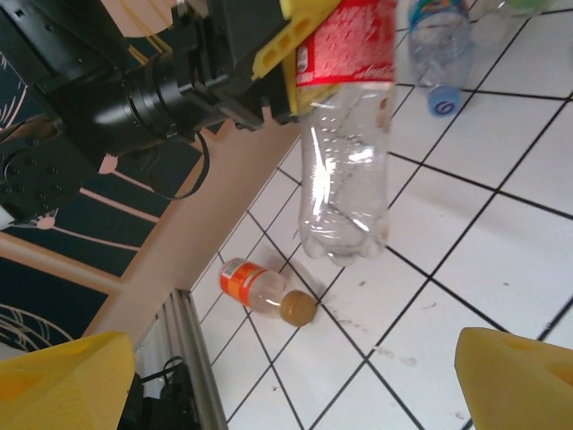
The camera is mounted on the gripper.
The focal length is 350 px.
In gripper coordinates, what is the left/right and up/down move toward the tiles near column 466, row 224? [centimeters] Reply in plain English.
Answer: To center the tiles near column 466, row 224 on the tool axis, the gripper moves 16.6 cm to the right and 8.0 cm down.
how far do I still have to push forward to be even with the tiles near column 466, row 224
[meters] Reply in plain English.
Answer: The forward distance from the fingertips along the approach axis to the tiles near column 466, row 224 is 0.226 m.
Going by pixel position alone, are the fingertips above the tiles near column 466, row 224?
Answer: No.
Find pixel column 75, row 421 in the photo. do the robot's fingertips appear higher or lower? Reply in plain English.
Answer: In the photo, the robot's fingertips appear higher than pixel column 75, row 421.
